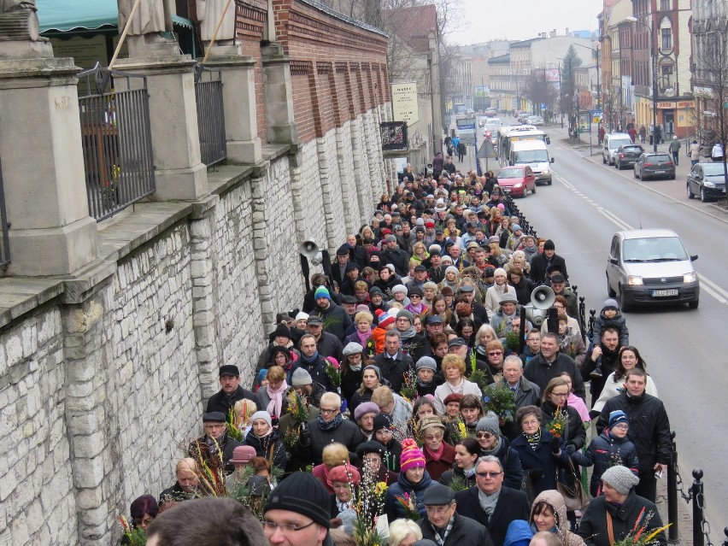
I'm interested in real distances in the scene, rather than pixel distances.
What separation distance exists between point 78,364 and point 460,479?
281 cm

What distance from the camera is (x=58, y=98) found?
7.79 m

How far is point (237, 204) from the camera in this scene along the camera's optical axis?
14.4m

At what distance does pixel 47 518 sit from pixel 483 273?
1114 cm

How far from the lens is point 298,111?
21.0 metres

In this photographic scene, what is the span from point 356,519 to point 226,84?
29.0 ft

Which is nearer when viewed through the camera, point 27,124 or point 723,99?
point 27,124

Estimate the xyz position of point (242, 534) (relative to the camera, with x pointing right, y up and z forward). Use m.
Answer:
(-0.28, -0.59, 2.67)

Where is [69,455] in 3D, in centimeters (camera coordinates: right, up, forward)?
(-193, -120, 773)

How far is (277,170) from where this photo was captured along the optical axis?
1762cm

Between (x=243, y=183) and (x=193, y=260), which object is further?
(x=243, y=183)

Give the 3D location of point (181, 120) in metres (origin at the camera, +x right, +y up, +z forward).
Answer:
(-1.80, 1.50, 11.62)

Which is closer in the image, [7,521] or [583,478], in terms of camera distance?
[7,521]

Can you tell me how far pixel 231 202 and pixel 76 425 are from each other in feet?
21.3

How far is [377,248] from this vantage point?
20.3m

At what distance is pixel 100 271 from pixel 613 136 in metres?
64.7

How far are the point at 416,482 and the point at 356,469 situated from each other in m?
0.58

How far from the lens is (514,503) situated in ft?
26.2

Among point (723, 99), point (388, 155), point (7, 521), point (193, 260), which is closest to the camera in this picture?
point (7, 521)

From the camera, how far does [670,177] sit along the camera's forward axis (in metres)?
55.7

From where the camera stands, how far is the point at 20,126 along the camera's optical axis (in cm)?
764

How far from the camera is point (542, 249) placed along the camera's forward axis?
1938cm

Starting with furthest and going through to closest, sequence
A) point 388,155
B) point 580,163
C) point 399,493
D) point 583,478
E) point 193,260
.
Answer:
point 580,163 > point 388,155 > point 193,260 > point 583,478 > point 399,493
